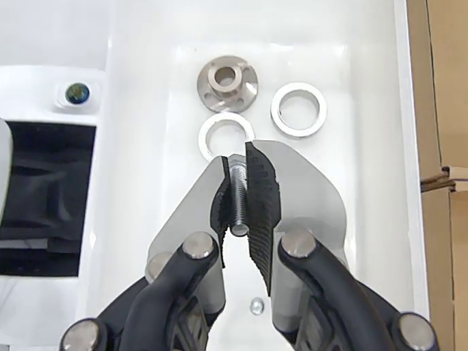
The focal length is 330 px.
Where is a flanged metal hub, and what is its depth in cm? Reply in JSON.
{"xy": [227, 84], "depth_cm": 29.8}
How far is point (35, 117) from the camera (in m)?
0.63
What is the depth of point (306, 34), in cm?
31.2
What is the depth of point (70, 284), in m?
0.58
